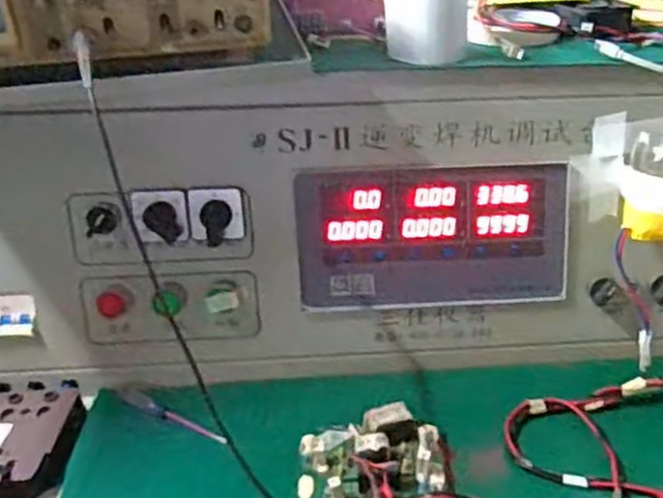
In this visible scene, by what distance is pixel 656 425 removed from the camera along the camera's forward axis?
2.134 ft

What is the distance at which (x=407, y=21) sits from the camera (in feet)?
2.111

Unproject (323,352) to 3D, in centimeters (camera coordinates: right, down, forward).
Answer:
(-0.6, 10.2, 74.3)

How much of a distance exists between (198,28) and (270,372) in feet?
1.117

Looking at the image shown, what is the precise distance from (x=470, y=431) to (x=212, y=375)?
0.856 ft

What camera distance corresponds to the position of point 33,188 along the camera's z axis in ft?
2.304

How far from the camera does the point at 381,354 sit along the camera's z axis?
2.418 feet

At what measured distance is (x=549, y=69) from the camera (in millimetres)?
647

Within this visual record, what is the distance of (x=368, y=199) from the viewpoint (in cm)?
69.2

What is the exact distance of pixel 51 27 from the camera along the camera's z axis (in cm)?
56.1

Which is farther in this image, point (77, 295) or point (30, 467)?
point (77, 295)

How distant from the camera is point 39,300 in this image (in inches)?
29.68

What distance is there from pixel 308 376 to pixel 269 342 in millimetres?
53

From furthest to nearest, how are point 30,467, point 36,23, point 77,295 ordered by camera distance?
point 77,295 > point 30,467 > point 36,23

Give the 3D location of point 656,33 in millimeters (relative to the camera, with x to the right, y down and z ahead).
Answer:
(314, -209, 671)

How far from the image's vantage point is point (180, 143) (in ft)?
2.218

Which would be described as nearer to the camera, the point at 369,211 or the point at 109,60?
the point at 109,60

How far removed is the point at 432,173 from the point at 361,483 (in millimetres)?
278

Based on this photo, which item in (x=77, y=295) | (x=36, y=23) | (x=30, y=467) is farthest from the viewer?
(x=77, y=295)

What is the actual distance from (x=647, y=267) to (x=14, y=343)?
62.0 centimetres

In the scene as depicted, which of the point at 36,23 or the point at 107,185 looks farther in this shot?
the point at 107,185

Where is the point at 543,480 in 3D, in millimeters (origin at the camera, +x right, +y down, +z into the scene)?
(180, 196, 613)

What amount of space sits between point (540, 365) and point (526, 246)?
12.3cm
